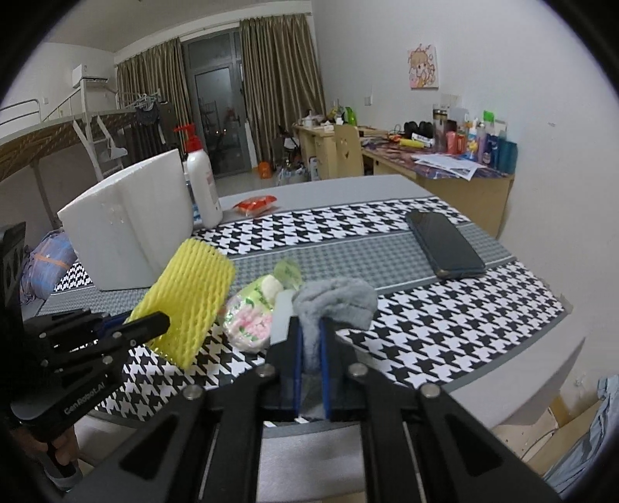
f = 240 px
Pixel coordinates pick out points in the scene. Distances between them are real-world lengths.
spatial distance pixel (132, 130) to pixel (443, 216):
432 cm
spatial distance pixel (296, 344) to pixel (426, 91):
158 cm
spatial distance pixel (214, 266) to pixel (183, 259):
3 cm
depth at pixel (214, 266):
20 cm
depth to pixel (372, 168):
102 cm
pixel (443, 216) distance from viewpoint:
34 cm
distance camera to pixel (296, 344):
9 cm
